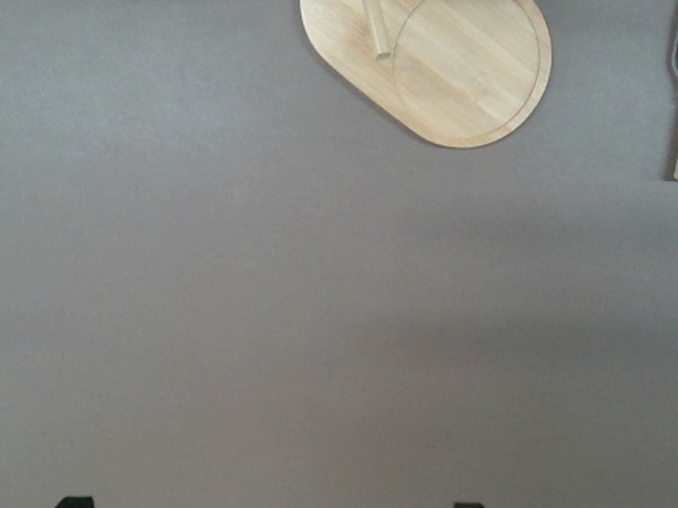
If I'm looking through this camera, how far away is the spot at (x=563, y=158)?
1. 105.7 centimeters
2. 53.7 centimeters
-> 2
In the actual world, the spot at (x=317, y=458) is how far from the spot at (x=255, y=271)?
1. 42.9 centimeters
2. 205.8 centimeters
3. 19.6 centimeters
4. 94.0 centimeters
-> 3
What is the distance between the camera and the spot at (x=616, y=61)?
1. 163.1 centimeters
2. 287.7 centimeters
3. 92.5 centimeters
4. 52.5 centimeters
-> 4
